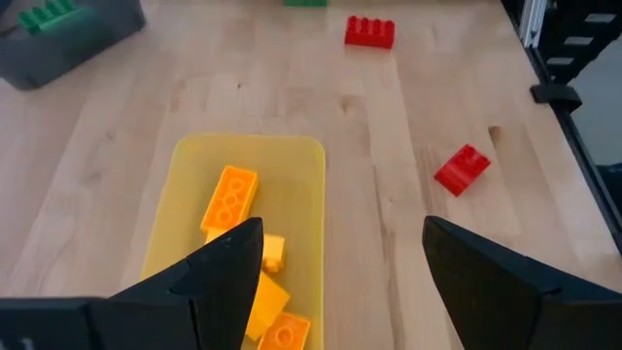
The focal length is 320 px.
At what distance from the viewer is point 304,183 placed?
313 mm

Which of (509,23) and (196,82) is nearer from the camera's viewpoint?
(196,82)

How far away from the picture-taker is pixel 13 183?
306 mm

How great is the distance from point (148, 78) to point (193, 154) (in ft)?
0.557

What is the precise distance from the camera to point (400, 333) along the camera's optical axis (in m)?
0.259

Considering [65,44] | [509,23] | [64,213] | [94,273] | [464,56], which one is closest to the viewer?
[94,273]

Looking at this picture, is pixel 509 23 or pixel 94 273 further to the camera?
pixel 509 23

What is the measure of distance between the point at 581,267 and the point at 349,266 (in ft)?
0.712

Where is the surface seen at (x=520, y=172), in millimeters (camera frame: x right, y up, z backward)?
(221, 6, -334)

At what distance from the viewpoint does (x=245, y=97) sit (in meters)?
0.366

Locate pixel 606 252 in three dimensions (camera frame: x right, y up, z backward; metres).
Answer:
(0.279, -0.070, -0.297)

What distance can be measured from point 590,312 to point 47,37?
0.472 meters

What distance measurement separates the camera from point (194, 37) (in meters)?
0.408

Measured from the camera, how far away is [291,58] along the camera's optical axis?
397 mm

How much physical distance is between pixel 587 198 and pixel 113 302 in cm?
41.9

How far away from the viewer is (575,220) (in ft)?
1.019

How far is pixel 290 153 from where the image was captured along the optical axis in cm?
28.0
